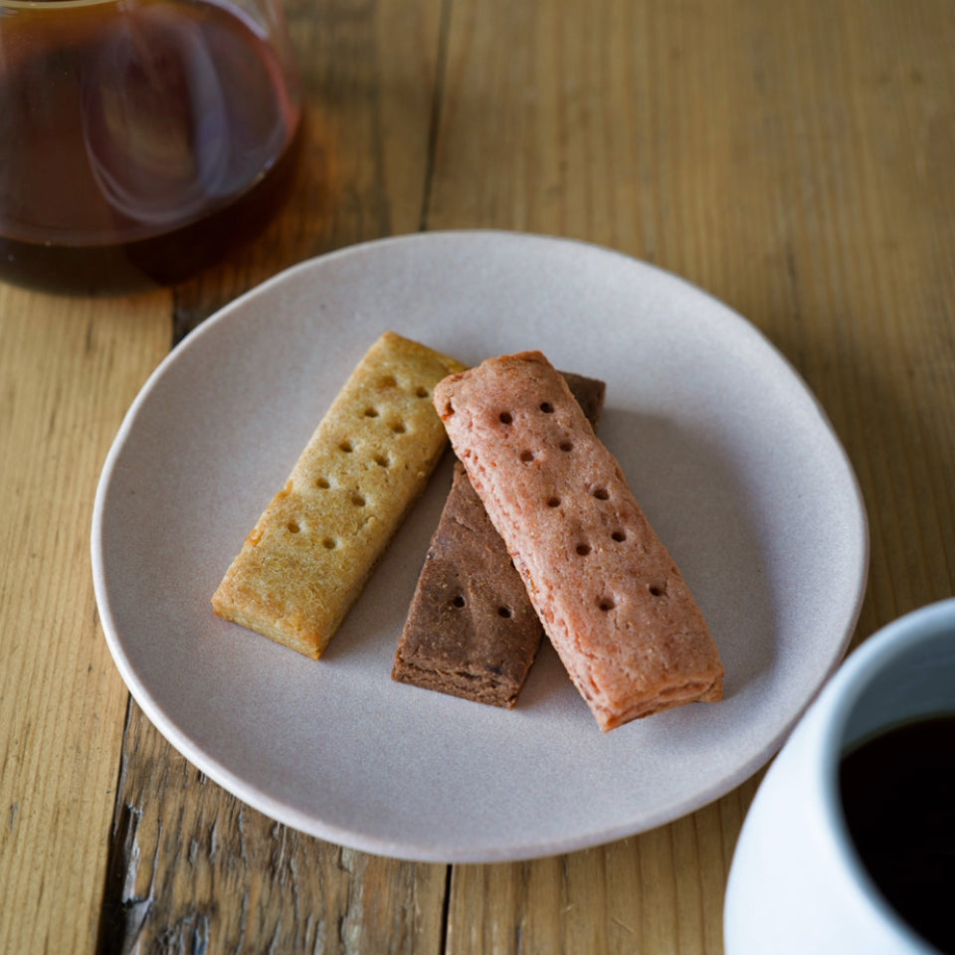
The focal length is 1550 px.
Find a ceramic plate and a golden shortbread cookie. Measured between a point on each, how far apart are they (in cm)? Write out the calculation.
Ceramic plate: at (433, 745), depth ≈ 31.0 cm
Golden shortbread cookie: at (340, 499), depth ≈ 33.5 cm
Gap across the image ≈ 5.3 cm
Depth gap = 33.5 - 31.0 = 2.5 cm
Straight-line distance = √(gap across the image² + depth gap²) = √(5.3² + 2.5²) = 5.9 cm
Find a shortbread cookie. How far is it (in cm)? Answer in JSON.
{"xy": [578, 542], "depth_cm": 31.3}
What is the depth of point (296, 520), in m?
0.332
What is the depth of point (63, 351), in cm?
38.8
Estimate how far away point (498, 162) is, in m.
0.431
